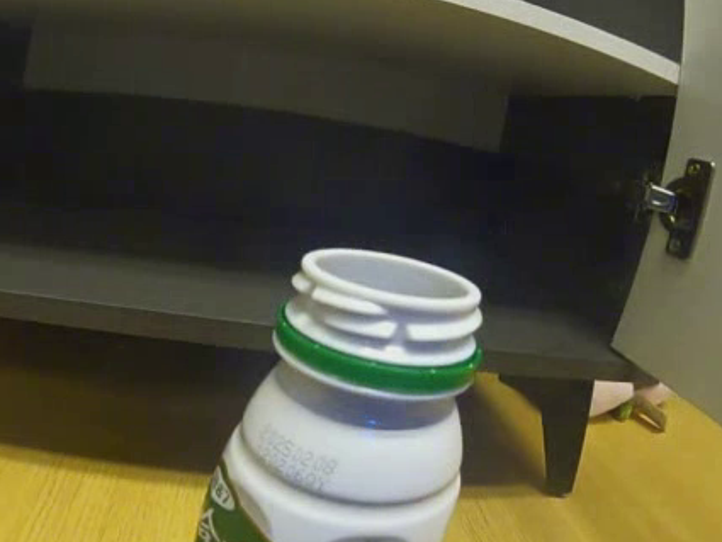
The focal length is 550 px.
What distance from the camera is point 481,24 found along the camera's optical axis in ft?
0.844

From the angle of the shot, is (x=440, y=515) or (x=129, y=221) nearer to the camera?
(x=440, y=515)

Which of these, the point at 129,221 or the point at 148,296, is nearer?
the point at 148,296

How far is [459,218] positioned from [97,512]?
424mm

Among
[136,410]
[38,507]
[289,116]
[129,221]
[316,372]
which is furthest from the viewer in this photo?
[289,116]

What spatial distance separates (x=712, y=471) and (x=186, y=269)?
0.493 meters

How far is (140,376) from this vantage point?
365mm

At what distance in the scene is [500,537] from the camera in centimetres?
28.9

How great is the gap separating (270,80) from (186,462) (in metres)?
0.359

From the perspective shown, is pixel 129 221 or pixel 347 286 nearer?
pixel 347 286

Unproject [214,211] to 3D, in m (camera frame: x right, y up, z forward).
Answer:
(-0.129, 0.062, 0.471)

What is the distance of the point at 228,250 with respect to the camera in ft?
1.220

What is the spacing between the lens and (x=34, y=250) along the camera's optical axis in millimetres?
283

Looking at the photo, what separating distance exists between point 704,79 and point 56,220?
1.447 ft

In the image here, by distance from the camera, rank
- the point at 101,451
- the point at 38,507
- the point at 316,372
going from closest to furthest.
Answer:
the point at 316,372
the point at 38,507
the point at 101,451

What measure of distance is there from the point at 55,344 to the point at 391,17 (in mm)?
357

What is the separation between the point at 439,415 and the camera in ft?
0.300

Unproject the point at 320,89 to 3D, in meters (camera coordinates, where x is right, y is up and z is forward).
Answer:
(-0.033, 0.185, 0.462)

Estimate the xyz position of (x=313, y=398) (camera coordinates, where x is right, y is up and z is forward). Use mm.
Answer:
(-8, -24, 87)

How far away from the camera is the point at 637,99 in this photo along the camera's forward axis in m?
0.317

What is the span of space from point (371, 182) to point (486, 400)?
0.243m

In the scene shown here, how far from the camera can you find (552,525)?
30.6cm

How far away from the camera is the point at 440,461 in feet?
0.300
